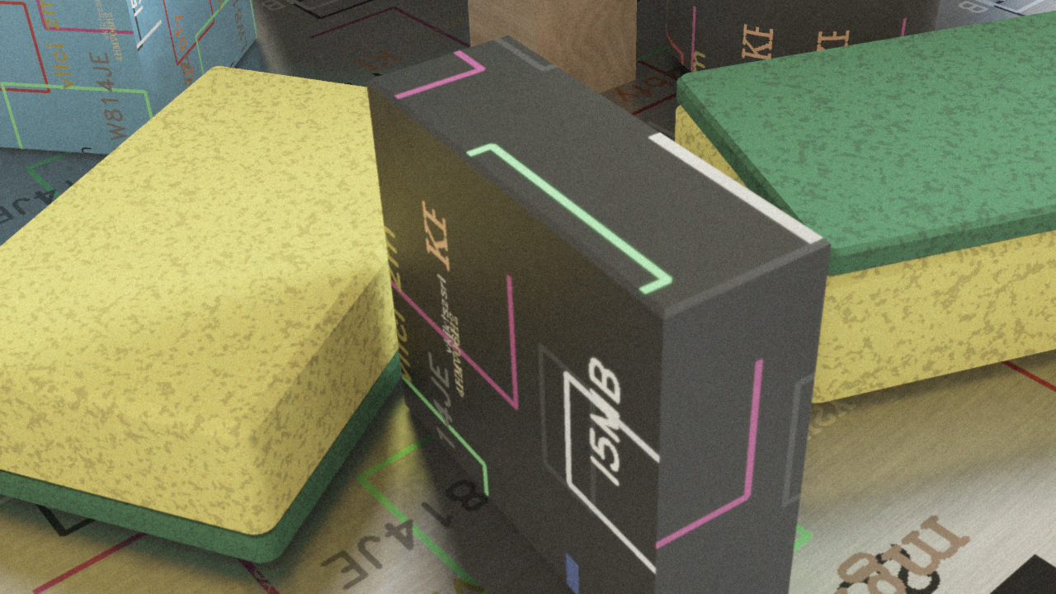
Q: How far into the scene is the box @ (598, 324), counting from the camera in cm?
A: approximately 17.7 centimeters
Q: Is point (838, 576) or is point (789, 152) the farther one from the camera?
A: point (789, 152)
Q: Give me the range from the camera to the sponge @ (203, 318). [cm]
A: approximately 23.1 centimeters
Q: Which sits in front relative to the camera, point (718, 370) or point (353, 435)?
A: point (718, 370)
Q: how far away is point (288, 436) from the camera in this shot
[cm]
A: approximately 22.1 centimeters
